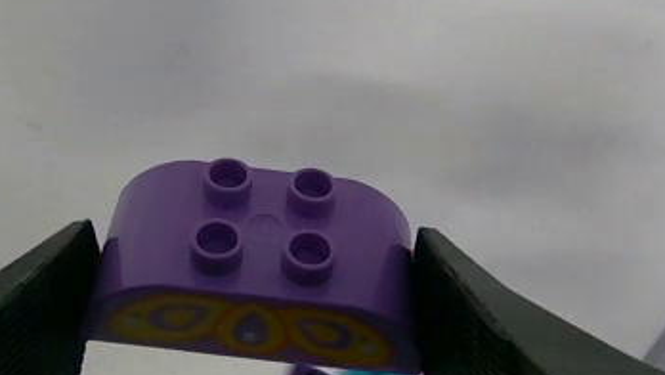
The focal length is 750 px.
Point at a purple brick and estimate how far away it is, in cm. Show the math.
Position in the image: (241, 261)
Edges: (105, 243), (407, 277)
Size in the image = √((407 - 105)² + (277 - 243)²) = 304 px
Actual size ≈ 5.4 cm
Depth = focal length · actual size / size in the image = 750 · 5.4 / 304 = 13.3 cm
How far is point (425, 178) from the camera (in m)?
0.40
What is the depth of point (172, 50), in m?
0.29
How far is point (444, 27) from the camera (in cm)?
34.8
